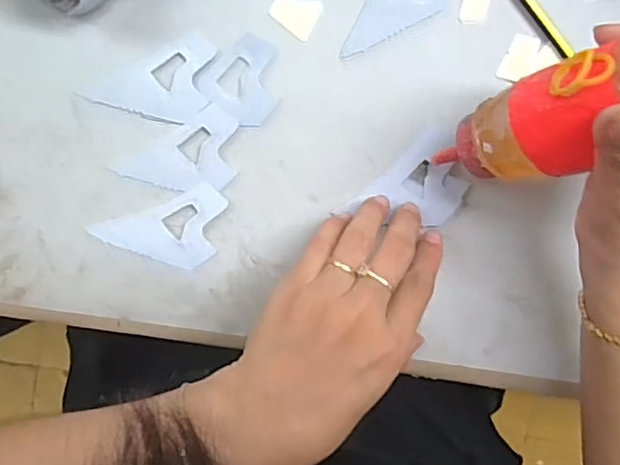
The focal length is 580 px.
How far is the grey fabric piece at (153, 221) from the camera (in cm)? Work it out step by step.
Opposite edges: (102, 241), (222, 195)
Real size: about 7.8 cm
Size in pixels = sqrt((222 - 102)^2 + (241 - 195)^2) = 129 px
Distance from the camera = focal length * real size / size in pixels = 580 * 7.8 / 129 = 35.1 cm
